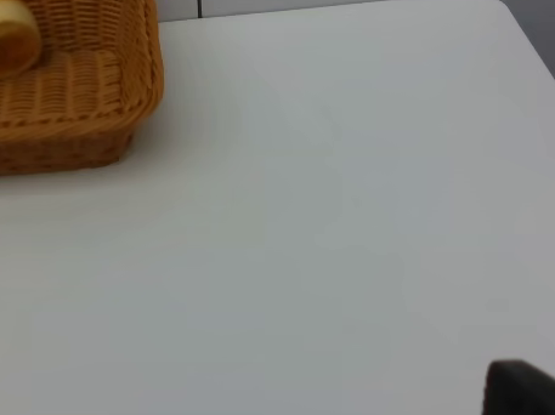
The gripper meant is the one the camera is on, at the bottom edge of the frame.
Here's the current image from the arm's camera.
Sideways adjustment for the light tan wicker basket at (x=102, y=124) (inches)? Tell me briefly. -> Approximately 2.3 inches left.
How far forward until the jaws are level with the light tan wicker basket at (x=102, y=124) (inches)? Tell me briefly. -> 15.0 inches in the pointing direction.
